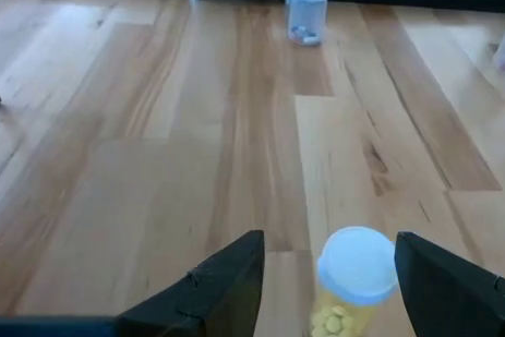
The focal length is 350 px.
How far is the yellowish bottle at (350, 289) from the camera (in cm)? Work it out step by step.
True size ≈ 2.2 cm
Edge pixels: (319, 286), (389, 295)
Size in the image = sqrt((389 - 319)^2 + (295 - 286)^2) = 71 px
Distance = focal length * true size / size in the image = 350 * 2.2 / 71 = 10.8 cm
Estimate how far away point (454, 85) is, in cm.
31.9
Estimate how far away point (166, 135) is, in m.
0.238
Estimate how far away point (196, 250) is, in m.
0.183
